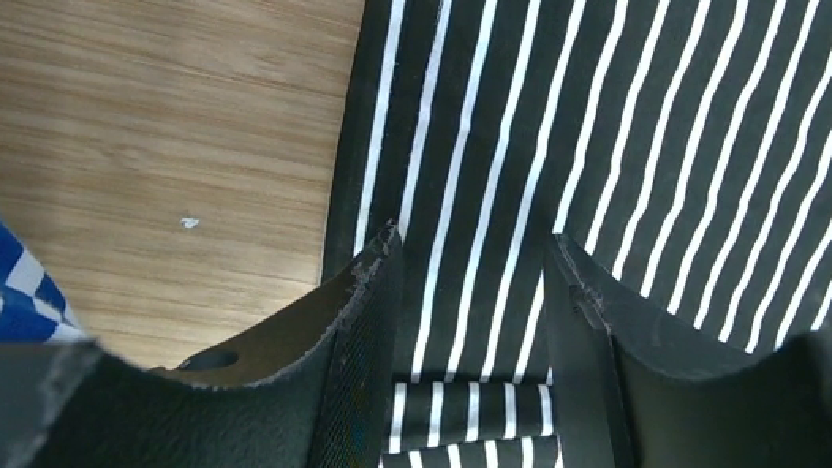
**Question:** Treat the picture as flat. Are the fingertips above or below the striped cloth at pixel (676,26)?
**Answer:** below

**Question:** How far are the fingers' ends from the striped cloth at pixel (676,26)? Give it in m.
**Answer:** 0.070 m

